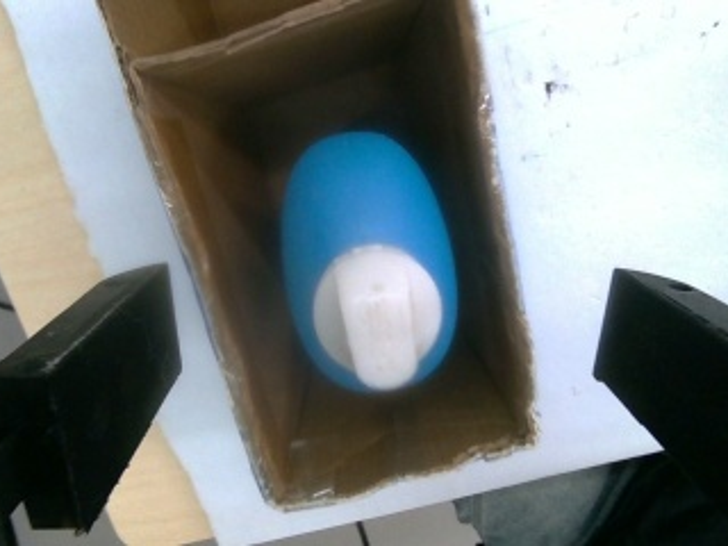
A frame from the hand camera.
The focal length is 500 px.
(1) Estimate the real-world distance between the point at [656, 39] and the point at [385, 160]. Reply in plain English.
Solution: The vector from the point at [656, 39] to the point at [385, 160] has a length of 240 mm.
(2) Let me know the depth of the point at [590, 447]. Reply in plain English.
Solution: Seen from the camera, the point at [590, 447] lies at a depth of 351 mm.
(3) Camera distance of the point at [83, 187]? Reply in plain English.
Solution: The point at [83, 187] sits 314 mm from the camera.
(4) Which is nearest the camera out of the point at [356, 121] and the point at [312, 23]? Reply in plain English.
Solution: Of the point at [356, 121] and the point at [312, 23], nearest the camera position is the point at [312, 23].
